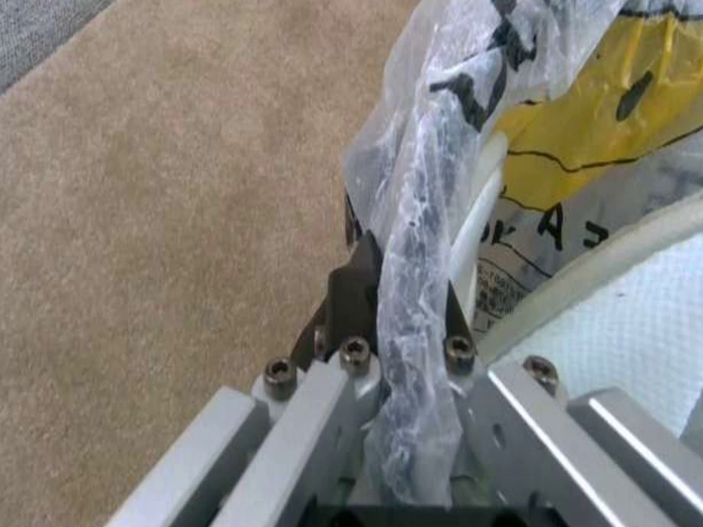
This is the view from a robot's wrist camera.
Ranking pixel (69, 423) and pixel (648, 239) by distance from the camera, which comes out farther?
Answer:
My answer is pixel (69, 423).
Of pixel (609, 260) and pixel (89, 186), which is a longer way from the camera?
Answer:
That would be pixel (89, 186).
Pixel (518, 188) vs pixel (223, 347), which is nearer the lens?
Answer:
It's pixel (518, 188).
Depth reading at pixel (11, 118) in cm?
Answer:
Looks like 40.7 cm.
How far do you reckon pixel (609, 260) is from pixel (69, 423) in cm?
Answer:
About 39.3 cm, straight-line.
What is the true 3D distance from pixel (518, 188) to pixel (648, 239) in cm?
Answer:
Around 6.3 cm.
I want to know how far pixel (223, 347) is from pixel (11, 118). (in cm)
Answer:
Around 31.0 cm.
